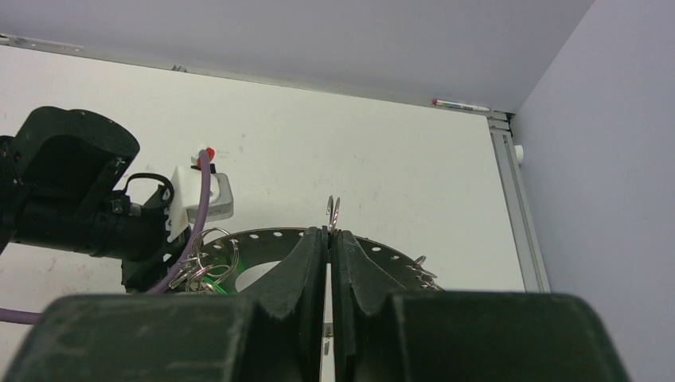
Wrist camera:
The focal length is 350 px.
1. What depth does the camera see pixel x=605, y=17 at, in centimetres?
Roughly 54.5 centimetres.
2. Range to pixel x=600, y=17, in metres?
Roughly 0.555 metres.
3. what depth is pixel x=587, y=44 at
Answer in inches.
Roughly 22.6 inches.
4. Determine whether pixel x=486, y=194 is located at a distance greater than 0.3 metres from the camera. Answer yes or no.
Yes.
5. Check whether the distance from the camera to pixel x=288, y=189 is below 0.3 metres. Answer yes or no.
No.
